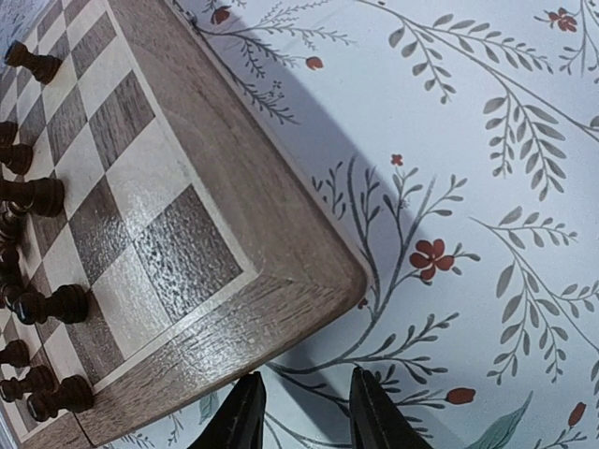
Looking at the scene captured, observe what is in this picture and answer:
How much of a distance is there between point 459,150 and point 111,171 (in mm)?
117

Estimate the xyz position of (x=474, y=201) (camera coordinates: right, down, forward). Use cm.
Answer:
(5.4, -0.6, 8.9)

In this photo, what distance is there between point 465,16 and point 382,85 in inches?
1.85

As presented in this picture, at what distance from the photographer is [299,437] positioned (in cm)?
9.9

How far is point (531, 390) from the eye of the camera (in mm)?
77

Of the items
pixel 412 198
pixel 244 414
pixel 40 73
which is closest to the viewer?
pixel 244 414

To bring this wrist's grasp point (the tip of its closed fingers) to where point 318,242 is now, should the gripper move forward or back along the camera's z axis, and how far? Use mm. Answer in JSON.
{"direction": "back", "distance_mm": 17}

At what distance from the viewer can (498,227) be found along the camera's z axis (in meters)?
0.086

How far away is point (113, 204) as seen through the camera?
0.314 feet

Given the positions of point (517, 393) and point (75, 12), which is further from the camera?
point (75, 12)

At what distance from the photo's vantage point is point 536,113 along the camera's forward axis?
83 mm

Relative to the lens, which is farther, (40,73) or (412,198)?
(40,73)

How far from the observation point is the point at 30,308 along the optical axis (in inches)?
3.10

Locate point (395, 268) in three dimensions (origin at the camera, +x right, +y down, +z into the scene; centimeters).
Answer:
(2.9, 1.4, 9.5)

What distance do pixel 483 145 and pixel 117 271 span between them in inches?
4.96

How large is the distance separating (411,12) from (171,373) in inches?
5.90

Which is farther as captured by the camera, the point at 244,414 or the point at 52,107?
the point at 52,107

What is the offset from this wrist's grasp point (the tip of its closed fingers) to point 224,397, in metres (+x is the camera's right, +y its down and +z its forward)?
(-0.031, 0.015, 0.015)

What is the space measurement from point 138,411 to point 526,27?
0.655 ft

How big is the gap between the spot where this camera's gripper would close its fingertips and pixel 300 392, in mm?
10

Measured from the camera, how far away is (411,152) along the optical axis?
9.6cm

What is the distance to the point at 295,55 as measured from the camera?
0.362ft

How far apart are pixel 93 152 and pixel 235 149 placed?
6.5cm

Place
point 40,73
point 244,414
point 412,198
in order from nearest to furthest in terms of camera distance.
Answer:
point 244,414
point 412,198
point 40,73

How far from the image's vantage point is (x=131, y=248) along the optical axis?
0.092 m

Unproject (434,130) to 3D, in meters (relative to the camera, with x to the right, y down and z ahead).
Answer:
(0.043, -0.030, 0.094)

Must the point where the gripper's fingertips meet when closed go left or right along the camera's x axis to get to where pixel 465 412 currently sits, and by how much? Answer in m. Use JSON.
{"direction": "right", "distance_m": 0.053}
